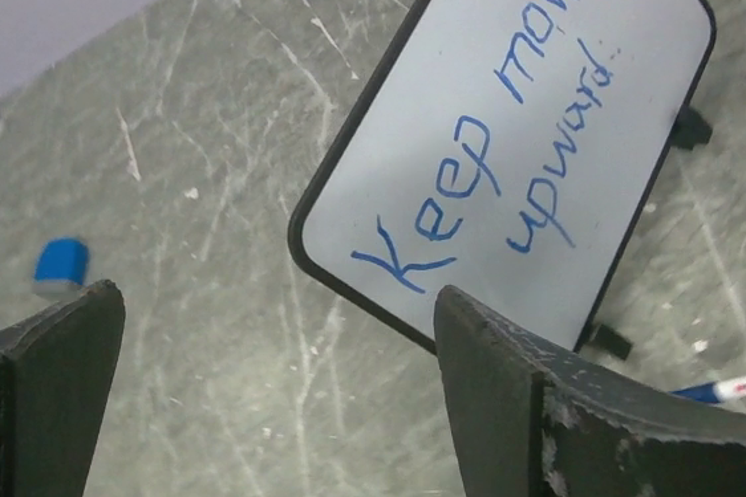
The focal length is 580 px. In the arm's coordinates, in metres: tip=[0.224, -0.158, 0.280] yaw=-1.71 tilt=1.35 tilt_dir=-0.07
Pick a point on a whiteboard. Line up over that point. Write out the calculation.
Whiteboard: pixel (479, 184)
Going straight down, the gripper lands at: (423, 418)
Error right in the image: about 0.056 m
Error up in the image: about 0.100 m
Image right, in the arm's axes = (cos(yaw), sin(yaw)) = (cos(-1.71), sin(-1.71)) = (-0.139, -0.990)
Image up, in the arm's axes = (-sin(yaw), cos(yaw)) = (0.990, -0.139)
Move = error right * image right + error up * image up = 0.056 * (-0.139, -0.990) + 0.100 * (0.990, -0.139) = (0.091, -0.069) m
Goal = tip + move = (0.224, -0.158) + (0.091, -0.069) = (0.315, -0.227) m
Length of the move = sqrt(0.091^2 + (-0.069)^2) = 0.114 m
Already lined up (within 0.02 m)? 0.114 >= 0.02, so no
